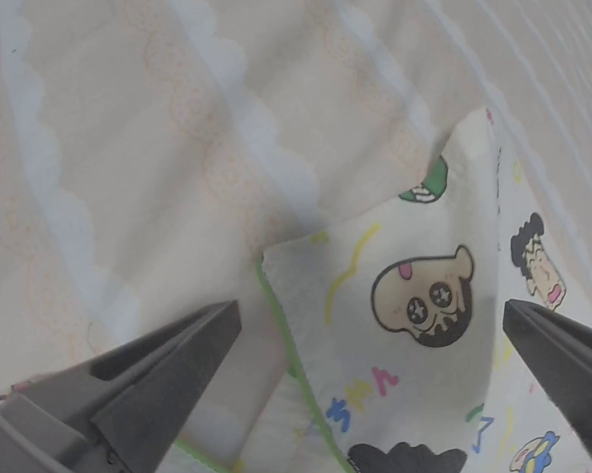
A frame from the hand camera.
From the viewpoint of this photo, the point at (435, 309) is 11.4 cm away.
From the lens, the point at (378, 338) is about 10.8 cm away.
The distance from the point at (132, 99) to the point at (121, 140) is 1.6 cm.
The point at (560, 296) has a depth from the camera of 14.8 cm.
From the lens, the point at (132, 99) is about 9.7 cm away.
